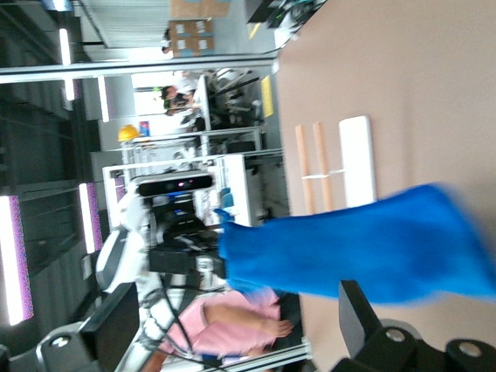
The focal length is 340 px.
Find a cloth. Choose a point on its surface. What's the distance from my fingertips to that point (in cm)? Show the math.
Where the fingertips would meet: pixel (238, 286), depth ~ 16.4 cm
Cloth: pixel (409, 245), depth ~ 35.0 cm
Ahead = object depth - fingertip depth = 35.0 - 16.4 = 18.6 cm
Right of the fingertips ~ 16.5 cm
Down from the fingertips ~ 2.6 cm
Straight-line distance = sqrt(ahead**2 + right**2 + down**2) = sqrt(18.6**2 + 16.5**2 + 2.6**2) = 25.0 cm
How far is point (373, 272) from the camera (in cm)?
34.9
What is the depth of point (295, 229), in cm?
38.4
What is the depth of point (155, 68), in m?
1.16
